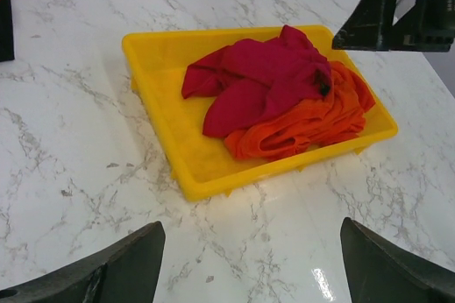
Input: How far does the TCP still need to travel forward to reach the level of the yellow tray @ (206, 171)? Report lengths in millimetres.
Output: 231 millimetres ahead.
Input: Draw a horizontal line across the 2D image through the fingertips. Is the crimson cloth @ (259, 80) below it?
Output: No.
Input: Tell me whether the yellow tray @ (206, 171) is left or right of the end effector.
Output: Easy: left.
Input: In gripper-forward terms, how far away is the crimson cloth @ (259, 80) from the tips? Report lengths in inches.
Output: Approximately 13.5 inches.
